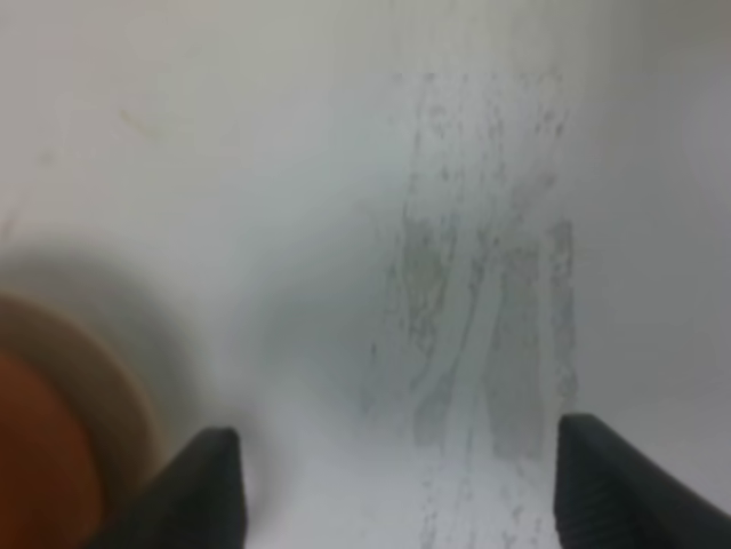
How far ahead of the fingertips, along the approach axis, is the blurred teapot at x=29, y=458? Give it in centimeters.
Roughly 3.5 cm.
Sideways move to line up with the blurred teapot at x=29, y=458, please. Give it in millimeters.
Left by 78 mm.
